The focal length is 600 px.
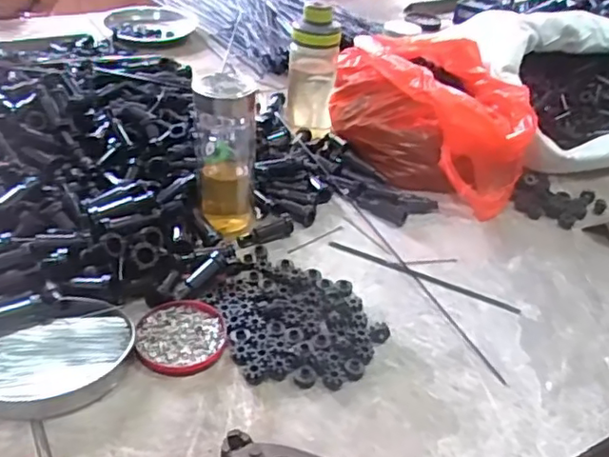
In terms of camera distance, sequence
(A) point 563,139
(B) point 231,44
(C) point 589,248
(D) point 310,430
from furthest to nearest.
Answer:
(B) point 231,44, (A) point 563,139, (C) point 589,248, (D) point 310,430

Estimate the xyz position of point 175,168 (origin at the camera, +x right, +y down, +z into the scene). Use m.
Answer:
(-0.151, -0.071, 0.708)

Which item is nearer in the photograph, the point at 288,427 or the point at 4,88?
the point at 288,427

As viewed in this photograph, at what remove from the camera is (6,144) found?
2.295 ft

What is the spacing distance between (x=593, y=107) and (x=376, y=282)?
1.776 ft

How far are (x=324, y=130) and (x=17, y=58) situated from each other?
0.454 m

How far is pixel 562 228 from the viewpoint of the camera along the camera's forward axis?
2.448 feet

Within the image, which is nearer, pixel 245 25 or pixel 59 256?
pixel 59 256

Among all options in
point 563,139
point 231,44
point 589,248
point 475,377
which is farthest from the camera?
point 231,44

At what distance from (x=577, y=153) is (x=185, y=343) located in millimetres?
602

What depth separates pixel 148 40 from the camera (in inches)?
44.40

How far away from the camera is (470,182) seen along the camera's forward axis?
77.0 cm

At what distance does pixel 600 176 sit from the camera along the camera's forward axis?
863 mm

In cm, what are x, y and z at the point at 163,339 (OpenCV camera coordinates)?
(-12.8, 10.0, 54.7)

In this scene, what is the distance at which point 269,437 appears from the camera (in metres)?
0.474

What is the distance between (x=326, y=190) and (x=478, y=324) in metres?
0.257

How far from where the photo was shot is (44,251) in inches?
21.96

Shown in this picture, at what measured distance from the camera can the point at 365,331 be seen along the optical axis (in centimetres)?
56.7

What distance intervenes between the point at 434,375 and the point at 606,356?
0.174m

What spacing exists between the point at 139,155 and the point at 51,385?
0.347 meters

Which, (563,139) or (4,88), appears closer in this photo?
(4,88)

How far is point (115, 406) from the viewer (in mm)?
491

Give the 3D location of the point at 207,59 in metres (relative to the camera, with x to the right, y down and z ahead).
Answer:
(-0.179, -0.312, 1.116)
